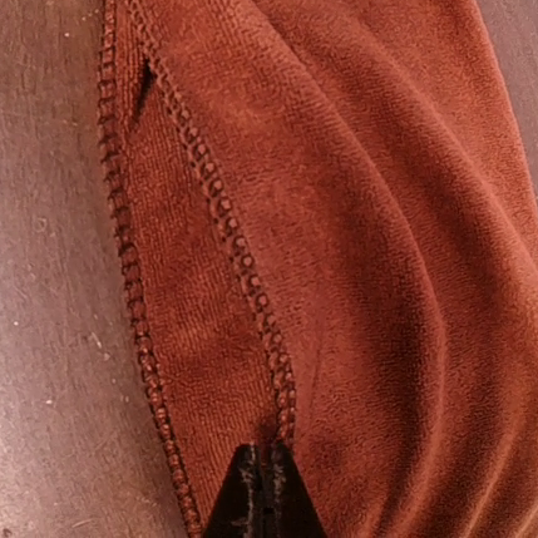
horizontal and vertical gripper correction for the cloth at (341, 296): right by 21 millimeters, up by 26 millimeters
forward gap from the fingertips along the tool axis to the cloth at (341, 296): 34 millimeters
